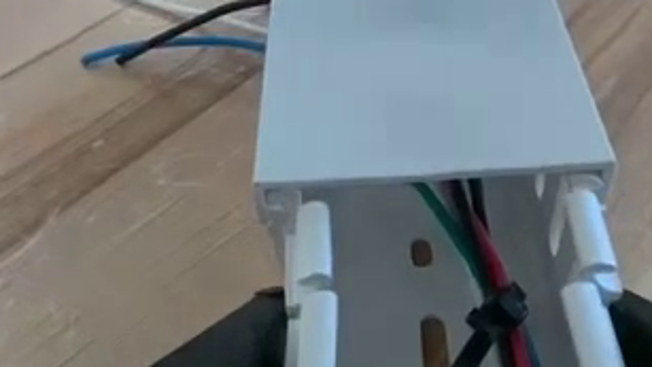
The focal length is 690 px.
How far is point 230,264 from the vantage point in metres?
0.141

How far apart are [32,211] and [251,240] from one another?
0.164ft

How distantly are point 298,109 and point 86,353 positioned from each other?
0.064m

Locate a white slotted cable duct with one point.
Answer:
(430, 278)

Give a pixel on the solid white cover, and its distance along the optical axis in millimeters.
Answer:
(419,32), 117 millimeters

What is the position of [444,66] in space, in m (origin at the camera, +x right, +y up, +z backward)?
(0.019, 0.019, -0.110)

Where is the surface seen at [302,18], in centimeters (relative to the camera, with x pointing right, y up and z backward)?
(-0.4, 2.9, -12.1)

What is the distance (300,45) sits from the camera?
0.117 meters

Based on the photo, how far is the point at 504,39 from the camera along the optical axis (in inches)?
4.46

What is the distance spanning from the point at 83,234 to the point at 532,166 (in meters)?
0.098

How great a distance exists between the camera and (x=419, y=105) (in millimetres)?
105

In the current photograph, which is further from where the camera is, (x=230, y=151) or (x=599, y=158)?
(x=230, y=151)

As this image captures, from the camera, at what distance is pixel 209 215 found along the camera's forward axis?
0.150 meters

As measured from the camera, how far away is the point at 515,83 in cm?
10.6

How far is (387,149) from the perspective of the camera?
0.100 metres

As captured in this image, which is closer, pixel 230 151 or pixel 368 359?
pixel 368 359

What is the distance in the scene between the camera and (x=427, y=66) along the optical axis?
4.36 inches

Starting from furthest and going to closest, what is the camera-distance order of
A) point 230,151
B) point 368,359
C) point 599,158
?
1. point 230,151
2. point 368,359
3. point 599,158

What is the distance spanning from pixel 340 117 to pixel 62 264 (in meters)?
0.074
